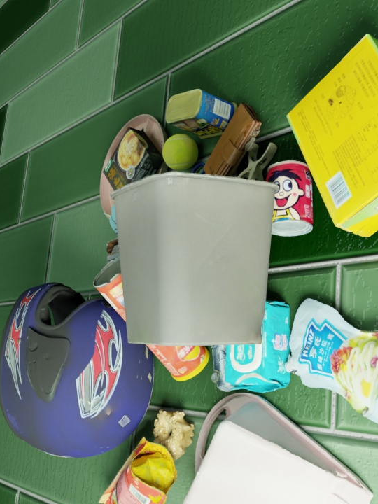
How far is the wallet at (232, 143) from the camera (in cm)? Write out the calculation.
Edge pixels: (249, 106), (211, 175)
Actual size across the view ≈ 12.9 cm
Size in pixels = √((249 - 211)² + (175 - 106)²) = 79 px
Focal length ≈ 640 px
Depth = focal length × actual size / size in pixels = 640 × 12.9 / 79 = 104.5 cm
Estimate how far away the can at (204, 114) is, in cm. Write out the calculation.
Edge pixels: (168, 99), (227, 124)
Actual size across the view ≈ 11.2 cm
Size in pixels = √((227 - 168)² + (124 - 99)²) = 64 px
Depth = focal length × actual size / size in pixels = 640 × 11.2 / 64 = 112.0 cm
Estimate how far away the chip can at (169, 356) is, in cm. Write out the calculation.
Edge pixels: (102, 268), (199, 373)
Actual size across the view ≈ 22.4 cm
Size in pixels = √((199 - 102)² + (373 - 268)²) = 143 px
Depth = focal length × actual size / size in pixels = 640 × 22.4 / 143 = 100.3 cm
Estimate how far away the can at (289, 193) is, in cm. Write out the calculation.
Edge pixels: (287, 160), (295, 236)
Actual size across the view ≈ 11.0 cm
Size in pixels = √((295 - 287)² + (236 - 160)²) = 76 px
Depth = focal length × actual size / size in pixels = 640 × 11.0 / 76 = 92.6 cm
